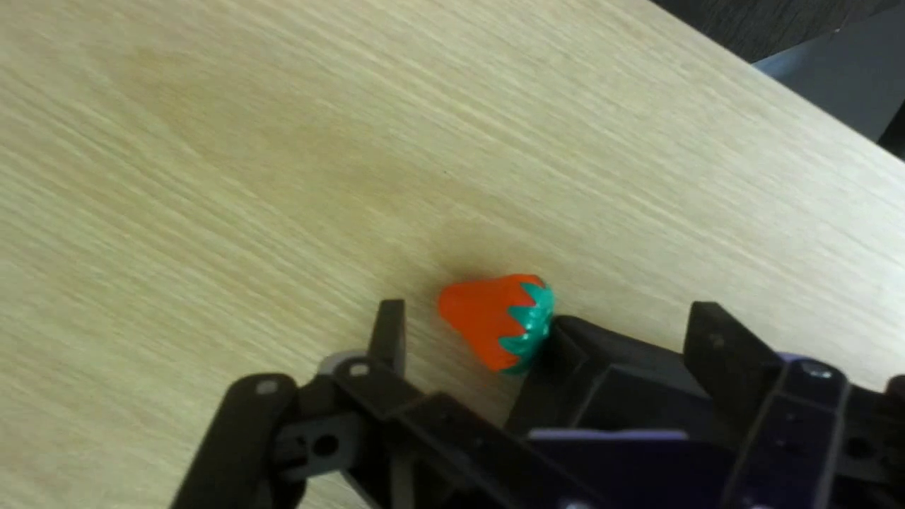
Q1. Please check if the red toy's width goes beyond 6 cm. (yes/no)
A1. No.

Q2. Next: the black box or the desk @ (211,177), which is closer to the camera?
A2. The black box.

Q3. Report the depth value at the red toy.
A3. 21.3 cm.

